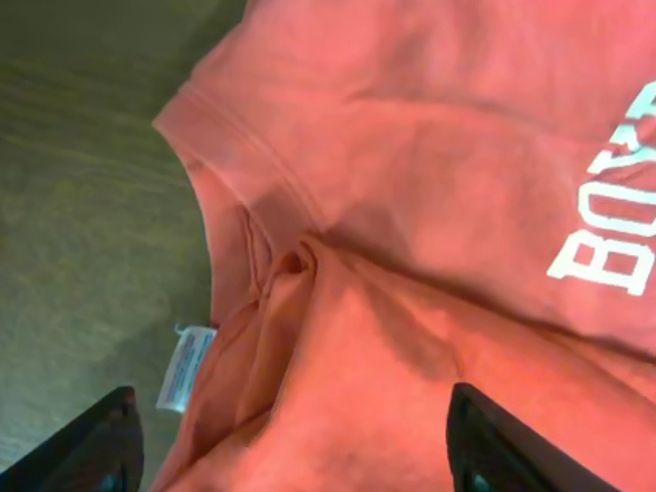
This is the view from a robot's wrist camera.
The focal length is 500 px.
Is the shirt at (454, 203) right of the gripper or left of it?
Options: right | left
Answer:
right
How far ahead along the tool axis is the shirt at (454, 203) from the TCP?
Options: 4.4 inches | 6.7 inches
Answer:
4.4 inches
